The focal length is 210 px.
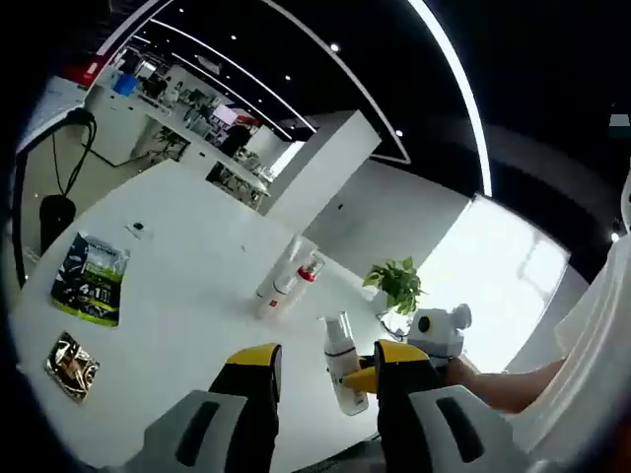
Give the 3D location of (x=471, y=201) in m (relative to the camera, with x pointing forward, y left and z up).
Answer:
(2.413, -2.111, 0.682)

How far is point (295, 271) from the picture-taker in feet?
1.37

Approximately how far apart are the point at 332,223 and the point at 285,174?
1252mm

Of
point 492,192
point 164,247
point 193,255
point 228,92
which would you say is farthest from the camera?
point 228,92

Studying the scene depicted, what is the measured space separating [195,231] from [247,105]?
247.34 inches

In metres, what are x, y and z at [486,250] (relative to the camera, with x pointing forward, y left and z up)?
(2.075, -2.052, -0.025)

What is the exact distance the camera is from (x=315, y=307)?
638 mm

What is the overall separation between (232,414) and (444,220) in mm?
3107

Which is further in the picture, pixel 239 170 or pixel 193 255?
pixel 239 170

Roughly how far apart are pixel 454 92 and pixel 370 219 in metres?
2.35

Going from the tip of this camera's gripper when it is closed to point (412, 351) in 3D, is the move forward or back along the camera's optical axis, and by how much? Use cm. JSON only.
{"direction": "back", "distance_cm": 3.3}

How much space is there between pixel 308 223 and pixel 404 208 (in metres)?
1.53

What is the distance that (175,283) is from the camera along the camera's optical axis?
0.29 m

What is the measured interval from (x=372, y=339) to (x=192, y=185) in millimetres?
954

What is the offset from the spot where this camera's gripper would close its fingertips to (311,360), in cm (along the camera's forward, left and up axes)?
(26.7, 2.7, -18.2)

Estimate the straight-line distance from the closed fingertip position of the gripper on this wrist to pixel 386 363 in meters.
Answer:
0.05

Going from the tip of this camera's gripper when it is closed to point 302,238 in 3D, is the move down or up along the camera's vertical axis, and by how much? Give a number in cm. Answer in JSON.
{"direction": "up", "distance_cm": 7.0}

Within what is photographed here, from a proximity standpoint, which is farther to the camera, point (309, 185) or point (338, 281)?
point (309, 185)

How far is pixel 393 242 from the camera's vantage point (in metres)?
2.92

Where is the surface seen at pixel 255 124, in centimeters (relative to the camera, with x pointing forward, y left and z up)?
(497.7, 198.9, 355.9)

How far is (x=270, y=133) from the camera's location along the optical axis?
507.4 centimetres

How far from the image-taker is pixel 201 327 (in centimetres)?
26.2

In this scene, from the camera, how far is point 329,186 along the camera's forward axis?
9.940 feet

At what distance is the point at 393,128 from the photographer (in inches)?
104.17

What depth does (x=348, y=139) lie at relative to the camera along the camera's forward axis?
107.62 inches

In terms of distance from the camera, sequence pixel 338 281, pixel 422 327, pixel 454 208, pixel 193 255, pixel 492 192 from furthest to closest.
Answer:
pixel 454 208 > pixel 492 192 > pixel 338 281 > pixel 193 255 > pixel 422 327
